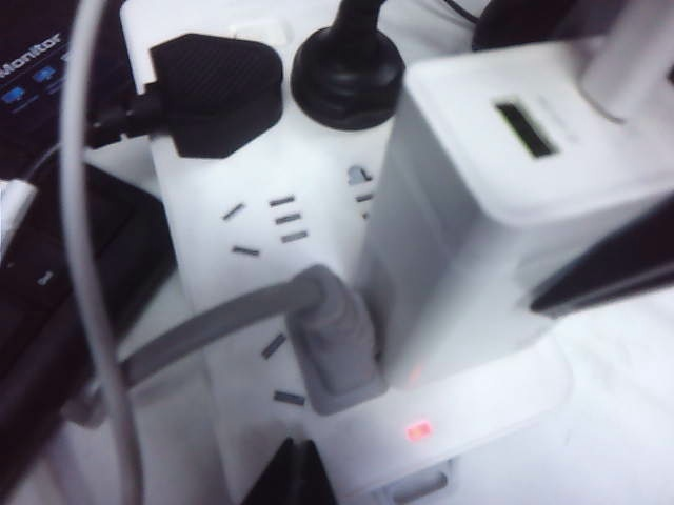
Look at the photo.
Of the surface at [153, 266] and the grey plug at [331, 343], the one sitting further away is the surface at [153, 266].
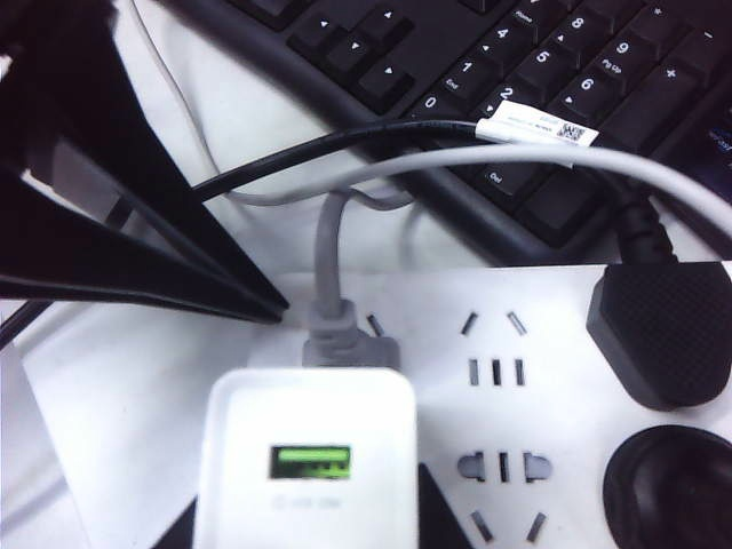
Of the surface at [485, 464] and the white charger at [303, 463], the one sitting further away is the surface at [485, 464].
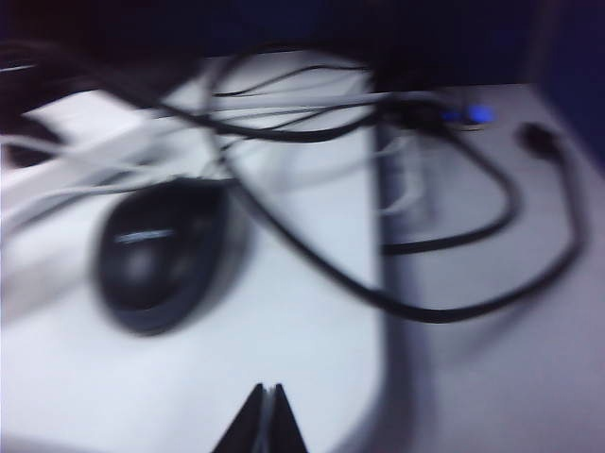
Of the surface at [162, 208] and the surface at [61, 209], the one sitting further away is the surface at [61, 209].
